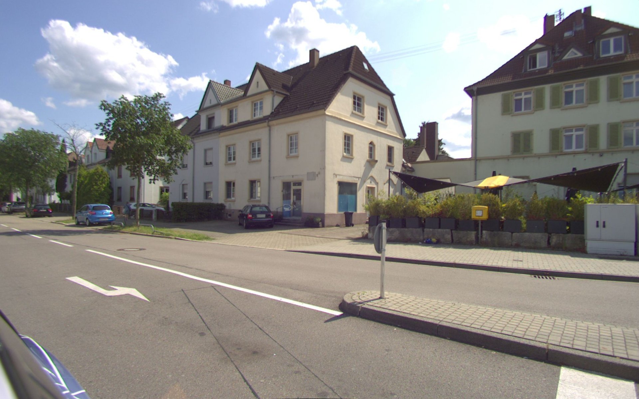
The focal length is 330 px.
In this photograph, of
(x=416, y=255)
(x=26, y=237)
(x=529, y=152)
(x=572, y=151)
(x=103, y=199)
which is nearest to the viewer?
(x=416, y=255)

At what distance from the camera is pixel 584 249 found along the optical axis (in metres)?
10.4

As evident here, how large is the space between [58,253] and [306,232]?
36.4 ft

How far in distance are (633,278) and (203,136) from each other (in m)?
28.5

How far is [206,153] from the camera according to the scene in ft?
99.1

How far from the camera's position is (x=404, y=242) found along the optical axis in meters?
13.2

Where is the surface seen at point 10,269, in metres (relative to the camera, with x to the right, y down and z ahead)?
(-7.08, 1.60, 7.73)

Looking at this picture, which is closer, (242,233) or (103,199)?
(242,233)

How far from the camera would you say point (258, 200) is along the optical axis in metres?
25.2

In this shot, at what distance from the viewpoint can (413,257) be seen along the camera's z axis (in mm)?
9747

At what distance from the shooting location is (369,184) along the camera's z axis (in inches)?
970

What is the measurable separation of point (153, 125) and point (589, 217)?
65.4 feet

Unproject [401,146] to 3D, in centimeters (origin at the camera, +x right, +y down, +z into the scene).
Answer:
(740, -427, 2833)

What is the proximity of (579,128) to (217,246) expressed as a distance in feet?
80.9

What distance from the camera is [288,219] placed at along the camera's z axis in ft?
73.8

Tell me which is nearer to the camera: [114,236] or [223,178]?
[114,236]

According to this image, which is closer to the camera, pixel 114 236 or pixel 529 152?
pixel 114 236

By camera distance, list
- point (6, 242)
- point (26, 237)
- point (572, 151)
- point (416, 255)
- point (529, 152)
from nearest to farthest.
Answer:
point (416, 255) < point (6, 242) < point (26, 237) < point (572, 151) < point (529, 152)

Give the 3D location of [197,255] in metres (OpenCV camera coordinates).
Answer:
(-3.58, 1.71, 10.17)

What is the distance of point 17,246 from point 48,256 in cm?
411

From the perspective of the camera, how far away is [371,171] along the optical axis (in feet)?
81.3

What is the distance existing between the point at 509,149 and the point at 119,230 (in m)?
27.0

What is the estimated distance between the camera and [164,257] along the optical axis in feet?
31.8
